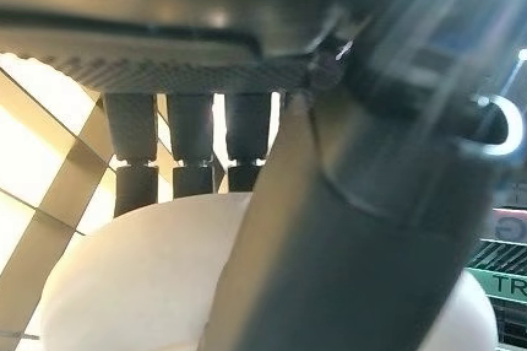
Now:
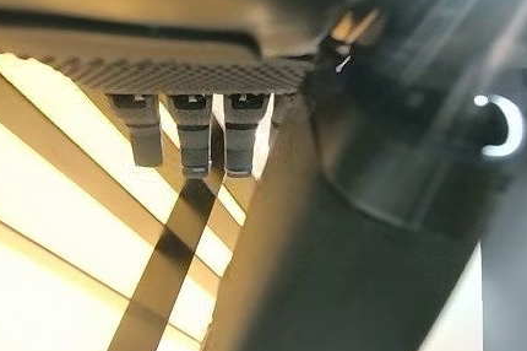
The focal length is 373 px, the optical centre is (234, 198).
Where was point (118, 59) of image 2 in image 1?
on the gripper
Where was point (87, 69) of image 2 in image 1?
on the gripper
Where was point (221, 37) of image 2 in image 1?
on the gripper
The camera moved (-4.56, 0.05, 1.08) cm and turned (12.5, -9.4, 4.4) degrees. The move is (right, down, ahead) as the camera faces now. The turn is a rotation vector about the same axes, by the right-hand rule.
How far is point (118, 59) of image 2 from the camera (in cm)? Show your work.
Match in image 1: it moves with the camera, so can't triangulate
Depth ≈ 6.7 cm
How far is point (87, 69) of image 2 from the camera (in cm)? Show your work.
Match in image 1: it moves with the camera, so can't triangulate
Depth ≈ 7.0 cm
